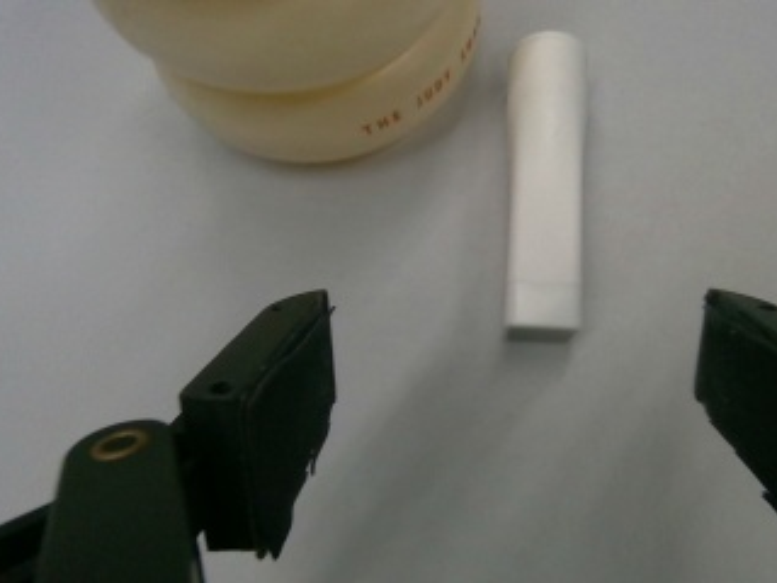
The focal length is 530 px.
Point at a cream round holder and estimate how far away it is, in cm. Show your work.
Position in the image: (329, 125)
Endpoints: (204, 123), (467, 64)
Apparent size = √((467 - 204)² + (123 - 64)²) = 270 px
Actual size ≈ 7.8 cm
Depth = focal length × actual size / apparent size = 530 × 7.8 / 270 = 15.3 cm
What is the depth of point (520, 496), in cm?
13.6
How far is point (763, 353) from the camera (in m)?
0.079
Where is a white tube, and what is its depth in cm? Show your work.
Position in the image: (547, 66)
Endpoints: (510, 185), (580, 186)
Apparent size = √((580 - 510)² + (186 - 185)²) = 70 px
Actual size ≈ 1.9 cm
Depth = focal length × actual size / apparent size = 530 × 1.9 / 70 = 14.4 cm
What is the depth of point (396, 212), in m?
0.163
